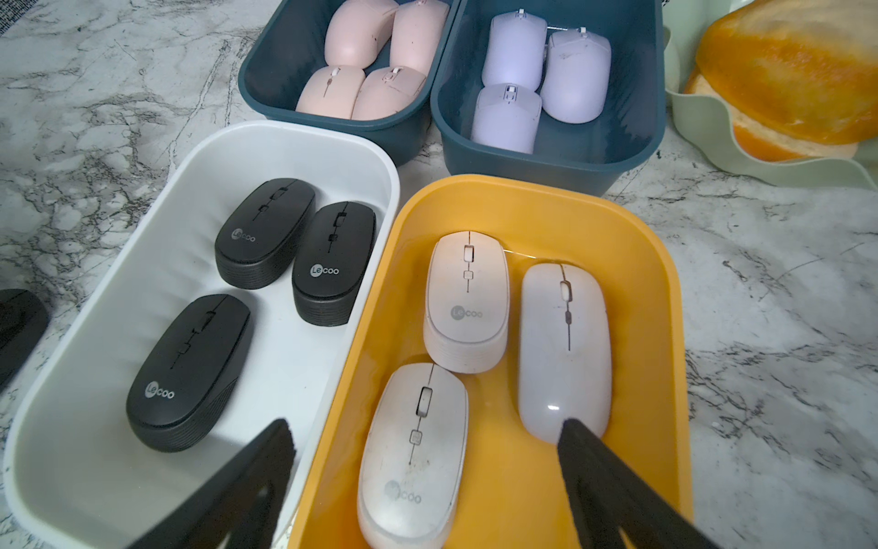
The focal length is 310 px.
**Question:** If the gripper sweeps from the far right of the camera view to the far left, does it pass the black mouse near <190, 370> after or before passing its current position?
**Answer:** after

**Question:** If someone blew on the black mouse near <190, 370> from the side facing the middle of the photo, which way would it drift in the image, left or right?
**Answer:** left

